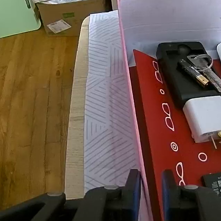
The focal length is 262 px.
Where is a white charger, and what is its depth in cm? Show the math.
Position in the image: (208, 118)
Edge pixels: (200, 97), (215, 139)
Size in the image = √((215 - 200)² + (139 - 97)²) = 45 px
Actual size ≈ 4.6 cm
Distance = focal length · actual size / size in the image = 262 · 4.6 / 45 = 26.8 cm
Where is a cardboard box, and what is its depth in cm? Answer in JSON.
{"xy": [71, 4], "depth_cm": 116.5}
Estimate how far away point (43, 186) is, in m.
0.955
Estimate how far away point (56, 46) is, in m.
1.328
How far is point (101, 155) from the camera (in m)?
0.269
